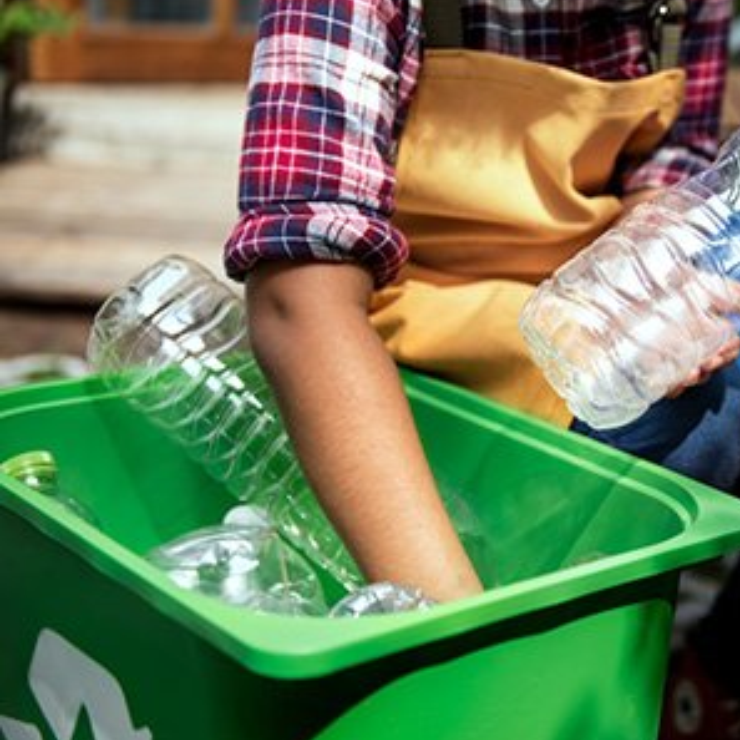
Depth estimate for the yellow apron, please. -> In camera coordinates, the yellow apron has a depth of 1.60m.
